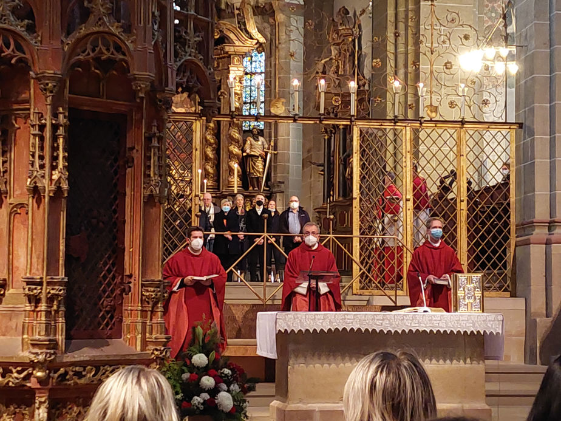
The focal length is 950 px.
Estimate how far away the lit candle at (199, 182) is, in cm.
1365.6
